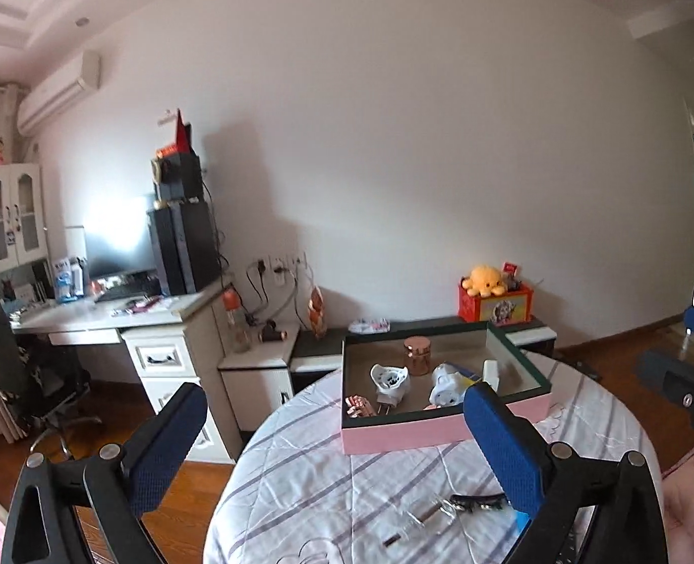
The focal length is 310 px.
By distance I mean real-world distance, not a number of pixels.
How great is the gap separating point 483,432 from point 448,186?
1.43 m

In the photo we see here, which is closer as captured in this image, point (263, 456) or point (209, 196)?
point (263, 456)

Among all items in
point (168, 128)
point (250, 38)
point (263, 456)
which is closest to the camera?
point (263, 456)

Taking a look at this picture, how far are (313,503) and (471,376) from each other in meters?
0.29

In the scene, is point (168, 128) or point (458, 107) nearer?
point (168, 128)

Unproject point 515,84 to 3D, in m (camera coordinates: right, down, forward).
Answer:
(0.904, -1.055, 1.226)

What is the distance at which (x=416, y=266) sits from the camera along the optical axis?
1.45 meters

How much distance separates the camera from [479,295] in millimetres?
1273

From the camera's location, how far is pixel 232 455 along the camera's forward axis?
1.13 metres

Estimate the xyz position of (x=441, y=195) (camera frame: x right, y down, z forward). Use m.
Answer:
(0.444, -0.406, 1.373)

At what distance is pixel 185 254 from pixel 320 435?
3.175ft

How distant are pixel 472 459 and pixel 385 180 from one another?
125.0 centimetres

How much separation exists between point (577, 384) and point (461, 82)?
1.45 metres

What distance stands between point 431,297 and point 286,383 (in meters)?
0.80

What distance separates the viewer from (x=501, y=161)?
1330 millimetres

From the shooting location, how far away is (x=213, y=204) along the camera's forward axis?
4.476 ft

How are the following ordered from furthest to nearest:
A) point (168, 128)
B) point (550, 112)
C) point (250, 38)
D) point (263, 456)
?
point (550, 112) → point (250, 38) → point (168, 128) → point (263, 456)

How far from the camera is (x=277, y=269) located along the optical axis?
142.9 cm

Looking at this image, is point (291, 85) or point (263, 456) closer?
point (263, 456)

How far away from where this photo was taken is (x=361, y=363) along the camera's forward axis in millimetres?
542

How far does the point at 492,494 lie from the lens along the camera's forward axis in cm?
24.5

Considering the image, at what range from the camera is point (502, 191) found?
136.5 centimetres

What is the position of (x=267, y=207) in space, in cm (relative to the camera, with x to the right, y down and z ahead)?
(-36.6, -34.9, 137.6)
